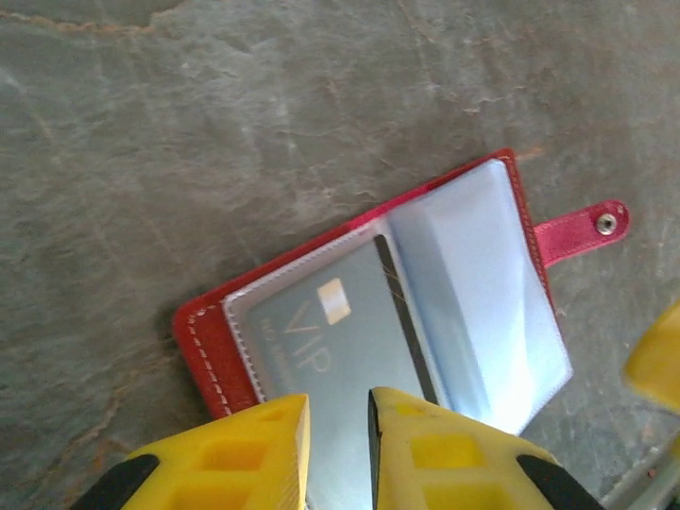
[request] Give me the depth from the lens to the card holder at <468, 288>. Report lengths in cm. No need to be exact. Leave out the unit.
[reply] 15
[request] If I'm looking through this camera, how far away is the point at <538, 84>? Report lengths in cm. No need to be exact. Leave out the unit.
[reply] 22
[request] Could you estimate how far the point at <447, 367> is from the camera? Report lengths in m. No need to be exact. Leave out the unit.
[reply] 0.14
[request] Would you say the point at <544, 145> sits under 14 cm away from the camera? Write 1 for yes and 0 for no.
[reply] 0
